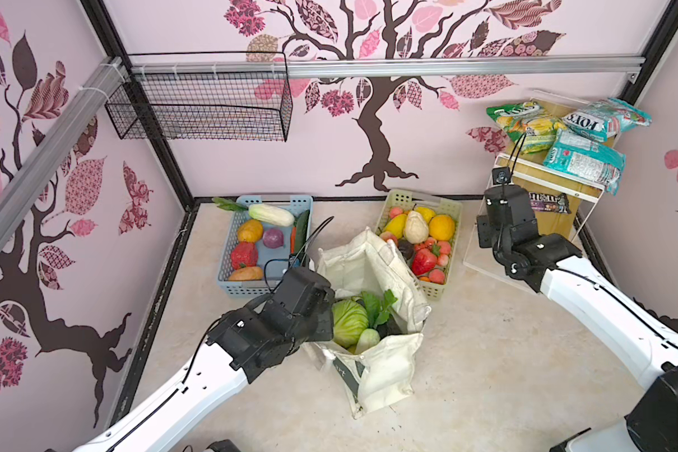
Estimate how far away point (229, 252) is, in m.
1.038
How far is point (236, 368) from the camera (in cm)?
47.7
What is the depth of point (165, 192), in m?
1.167
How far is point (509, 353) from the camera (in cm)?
92.6
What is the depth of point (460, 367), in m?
0.907
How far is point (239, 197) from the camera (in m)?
1.124
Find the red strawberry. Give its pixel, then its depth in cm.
(424, 261), 103.7 cm
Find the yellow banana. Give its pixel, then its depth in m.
(395, 226), 1.096 m
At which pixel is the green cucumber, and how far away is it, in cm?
(301, 227), 107.0 cm
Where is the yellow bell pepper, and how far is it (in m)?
(251, 231), 1.082 m
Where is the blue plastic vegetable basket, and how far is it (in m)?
(264, 239), 1.094 m
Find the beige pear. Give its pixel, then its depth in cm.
(416, 232), 105.1 cm
